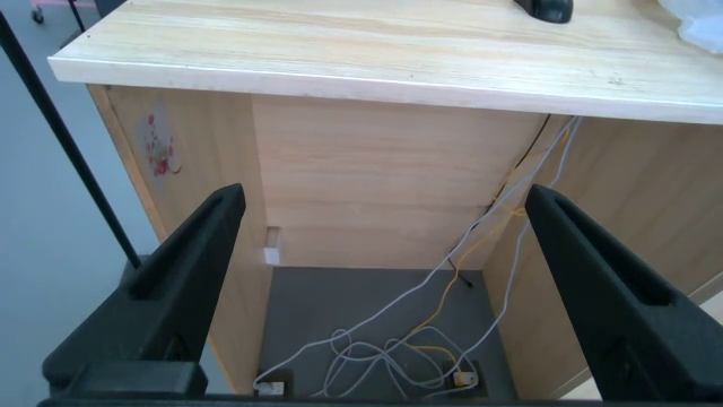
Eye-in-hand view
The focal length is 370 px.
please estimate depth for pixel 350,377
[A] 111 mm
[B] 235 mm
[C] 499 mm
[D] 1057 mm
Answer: [D]
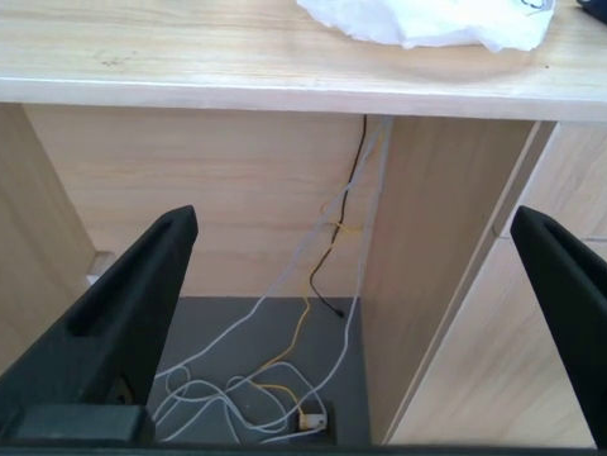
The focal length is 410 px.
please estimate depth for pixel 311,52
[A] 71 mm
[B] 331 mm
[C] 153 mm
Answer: [B]
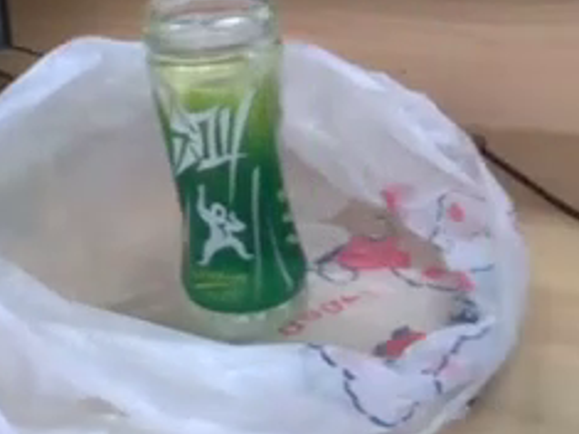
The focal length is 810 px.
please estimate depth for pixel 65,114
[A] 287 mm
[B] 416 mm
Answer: [B]
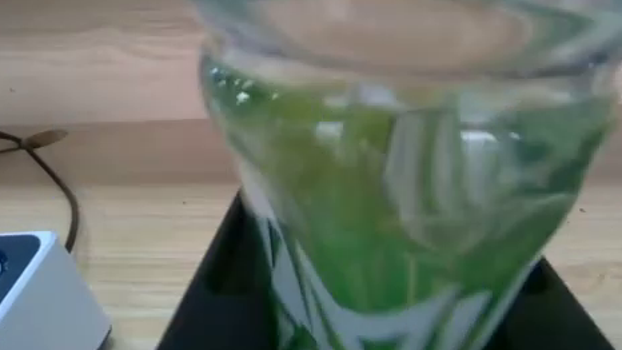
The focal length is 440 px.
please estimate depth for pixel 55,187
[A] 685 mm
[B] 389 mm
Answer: [B]
